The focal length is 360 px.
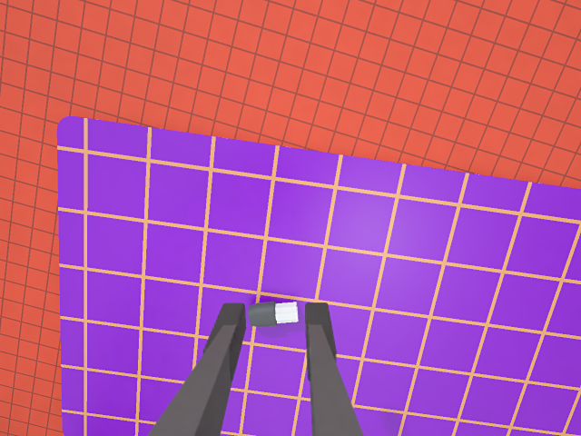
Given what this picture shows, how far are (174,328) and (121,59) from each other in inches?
7.28

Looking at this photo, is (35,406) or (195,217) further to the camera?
(35,406)

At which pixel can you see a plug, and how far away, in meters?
[272, 313], 0.244 meters

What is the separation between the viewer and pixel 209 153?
0.761 ft

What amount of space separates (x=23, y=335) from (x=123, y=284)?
0.094 metres

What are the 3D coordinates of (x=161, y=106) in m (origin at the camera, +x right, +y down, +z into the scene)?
(-0.083, -0.071, 0.228)

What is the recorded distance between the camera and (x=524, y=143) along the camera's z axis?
0.749ft

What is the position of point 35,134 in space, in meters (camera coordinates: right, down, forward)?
(-0.167, -0.054, 0.235)

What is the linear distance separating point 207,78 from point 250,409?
24.3 centimetres

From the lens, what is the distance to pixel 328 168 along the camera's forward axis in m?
0.232

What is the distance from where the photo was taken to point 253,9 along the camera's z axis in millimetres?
214

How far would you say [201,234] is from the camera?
24.5 cm

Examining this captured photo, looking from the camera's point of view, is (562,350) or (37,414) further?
(37,414)

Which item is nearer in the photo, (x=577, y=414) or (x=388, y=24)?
(x=388, y=24)

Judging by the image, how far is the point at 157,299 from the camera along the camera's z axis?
258mm

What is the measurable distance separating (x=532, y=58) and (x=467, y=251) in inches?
4.90

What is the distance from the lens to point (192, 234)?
0.805 ft

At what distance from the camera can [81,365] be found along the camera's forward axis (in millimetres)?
273
